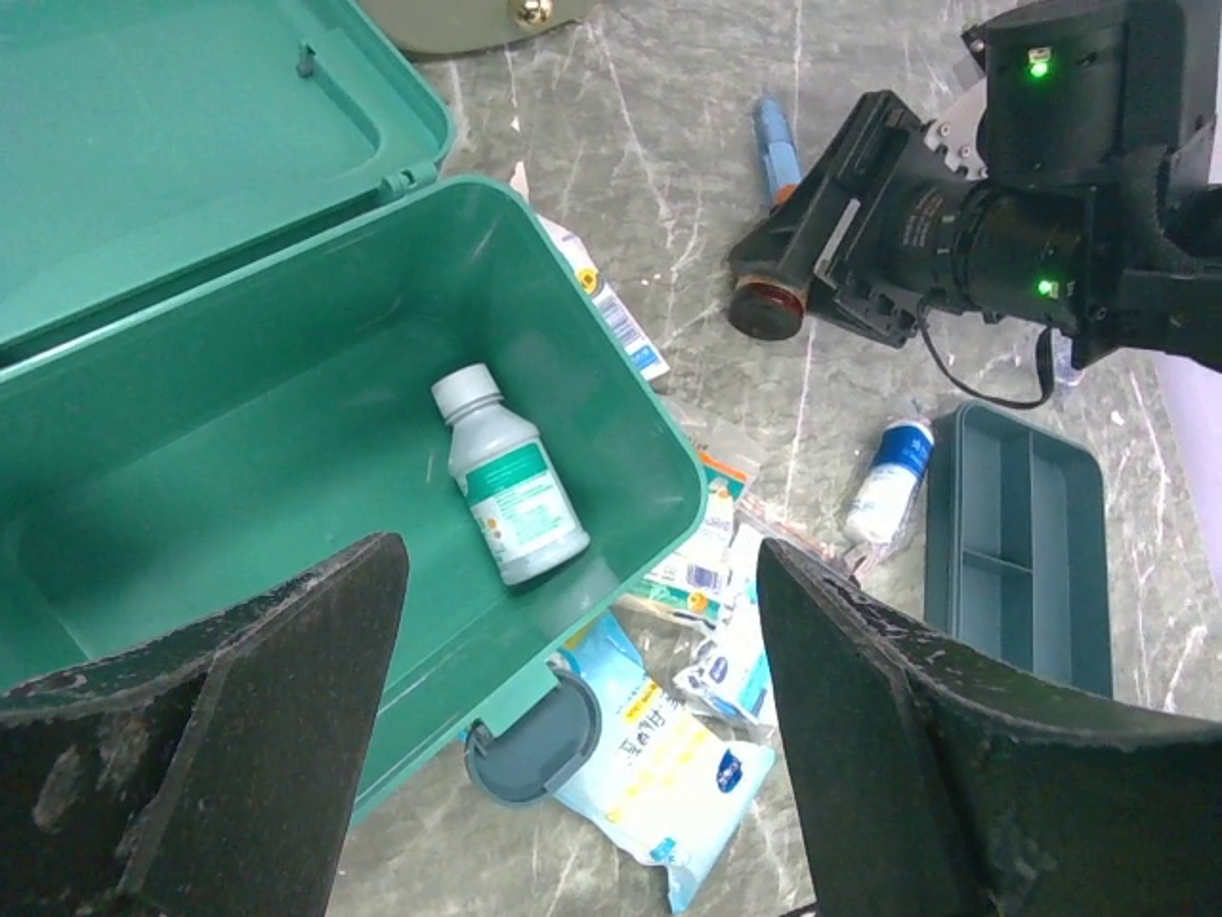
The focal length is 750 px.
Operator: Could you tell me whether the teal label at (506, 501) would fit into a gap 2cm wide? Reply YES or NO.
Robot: NO.
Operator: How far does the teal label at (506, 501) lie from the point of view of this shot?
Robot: Approximately 33.2cm.
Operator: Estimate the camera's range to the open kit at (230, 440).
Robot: Approximately 32.8cm.
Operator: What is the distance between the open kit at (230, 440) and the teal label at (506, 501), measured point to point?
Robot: Approximately 12.5cm.
